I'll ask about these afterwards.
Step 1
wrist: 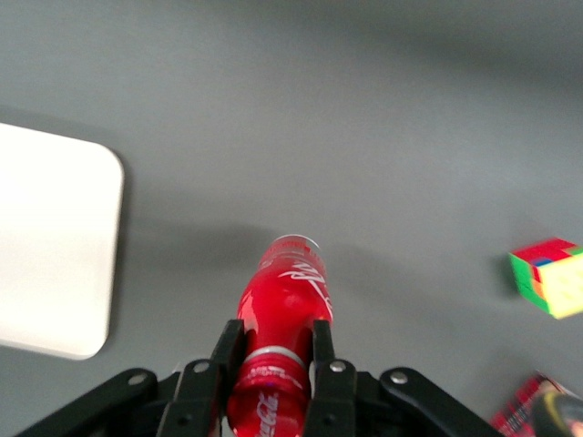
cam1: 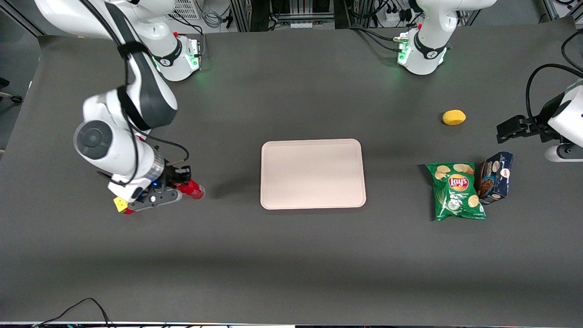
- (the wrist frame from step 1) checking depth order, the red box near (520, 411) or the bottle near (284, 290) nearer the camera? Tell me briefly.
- the bottle
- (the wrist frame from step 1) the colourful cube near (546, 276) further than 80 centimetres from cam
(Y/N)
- N
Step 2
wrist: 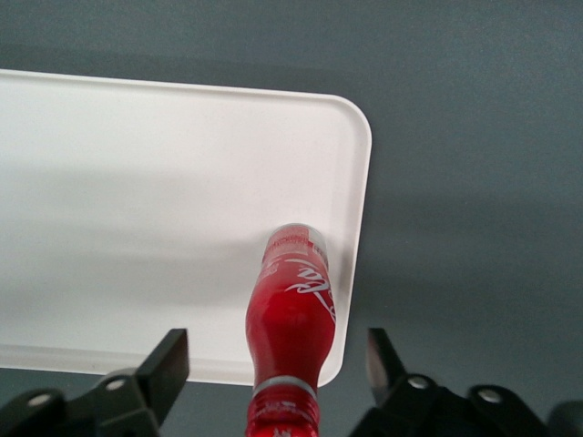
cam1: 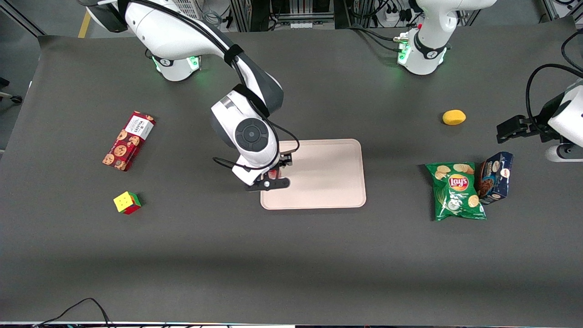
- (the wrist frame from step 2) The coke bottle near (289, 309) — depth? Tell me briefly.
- Roughly 17.8 centimetres from the viewpoint.
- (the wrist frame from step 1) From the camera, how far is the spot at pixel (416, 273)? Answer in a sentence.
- It's roughly 40.2 centimetres from the lens.
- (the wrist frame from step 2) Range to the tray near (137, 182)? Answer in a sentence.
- The camera is 28.5 centimetres from the tray near (137, 182).
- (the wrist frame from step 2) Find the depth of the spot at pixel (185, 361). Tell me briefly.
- 14.5 centimetres.
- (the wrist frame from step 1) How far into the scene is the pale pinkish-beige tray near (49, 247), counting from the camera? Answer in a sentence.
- It's roughly 40.3 centimetres from the lens.
